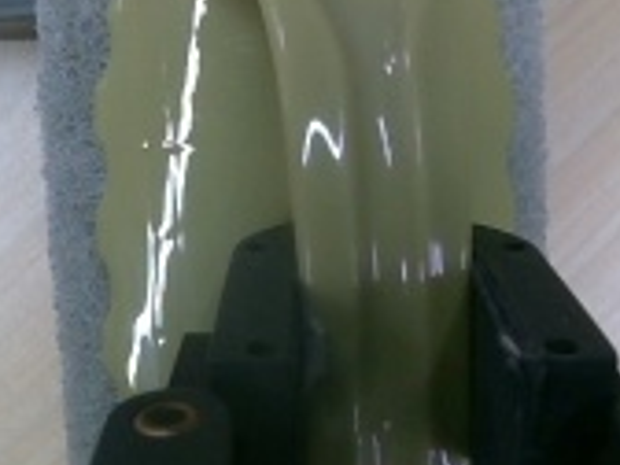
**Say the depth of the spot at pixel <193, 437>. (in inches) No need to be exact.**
Close to 3 inches.

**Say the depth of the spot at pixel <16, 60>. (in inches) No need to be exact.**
Close to 8 inches.

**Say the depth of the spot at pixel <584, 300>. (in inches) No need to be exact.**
Close to 9 inches.

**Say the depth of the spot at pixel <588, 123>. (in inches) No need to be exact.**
Close to 9 inches.

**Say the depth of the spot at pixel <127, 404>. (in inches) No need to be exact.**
Close to 3 inches.

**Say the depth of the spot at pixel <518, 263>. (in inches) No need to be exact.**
Close to 4 inches.

